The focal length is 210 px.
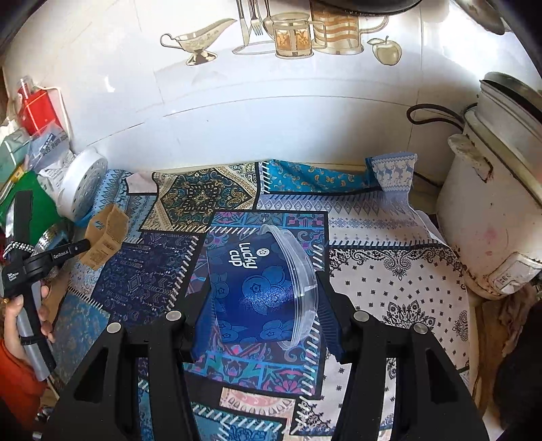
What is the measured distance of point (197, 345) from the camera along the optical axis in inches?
2.54

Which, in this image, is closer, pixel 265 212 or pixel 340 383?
pixel 340 383

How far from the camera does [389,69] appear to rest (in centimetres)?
19.7

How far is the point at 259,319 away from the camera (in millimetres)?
96

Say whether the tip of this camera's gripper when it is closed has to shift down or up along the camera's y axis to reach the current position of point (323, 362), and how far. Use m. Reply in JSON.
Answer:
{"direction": "down", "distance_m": 0.120}

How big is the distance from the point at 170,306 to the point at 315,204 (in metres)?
0.283

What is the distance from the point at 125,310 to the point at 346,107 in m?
0.471

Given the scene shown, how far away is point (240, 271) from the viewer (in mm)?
101

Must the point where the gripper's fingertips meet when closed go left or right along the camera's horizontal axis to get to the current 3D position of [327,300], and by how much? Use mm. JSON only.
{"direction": "right", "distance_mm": 26}

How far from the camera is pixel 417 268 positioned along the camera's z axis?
0.242 meters

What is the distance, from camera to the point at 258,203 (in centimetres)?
37.0

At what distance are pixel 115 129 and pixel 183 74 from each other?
0.225m

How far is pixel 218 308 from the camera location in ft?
0.309

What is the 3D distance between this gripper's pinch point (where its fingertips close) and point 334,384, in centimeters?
16.6

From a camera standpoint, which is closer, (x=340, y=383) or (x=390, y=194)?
(x=340, y=383)

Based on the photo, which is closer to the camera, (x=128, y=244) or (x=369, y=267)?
(x=369, y=267)

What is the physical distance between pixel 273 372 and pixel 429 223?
0.271 meters

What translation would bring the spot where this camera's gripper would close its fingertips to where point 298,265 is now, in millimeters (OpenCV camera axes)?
(16, -16, -24)

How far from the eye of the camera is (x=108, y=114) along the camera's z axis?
31.6 cm

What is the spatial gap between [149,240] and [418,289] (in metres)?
0.454

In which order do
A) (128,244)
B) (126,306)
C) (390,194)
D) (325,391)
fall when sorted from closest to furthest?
1. (325,391)
2. (390,194)
3. (126,306)
4. (128,244)

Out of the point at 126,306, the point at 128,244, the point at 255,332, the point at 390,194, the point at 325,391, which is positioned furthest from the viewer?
the point at 128,244

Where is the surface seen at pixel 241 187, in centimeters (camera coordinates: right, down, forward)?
(-4.6, -7.1, 39.8)

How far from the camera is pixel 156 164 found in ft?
1.351

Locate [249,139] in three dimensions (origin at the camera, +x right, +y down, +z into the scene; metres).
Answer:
(-0.027, -0.147, 0.341)

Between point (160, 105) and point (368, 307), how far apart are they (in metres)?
0.464

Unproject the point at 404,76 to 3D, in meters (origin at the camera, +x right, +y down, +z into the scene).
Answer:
(0.205, -0.217, 0.196)
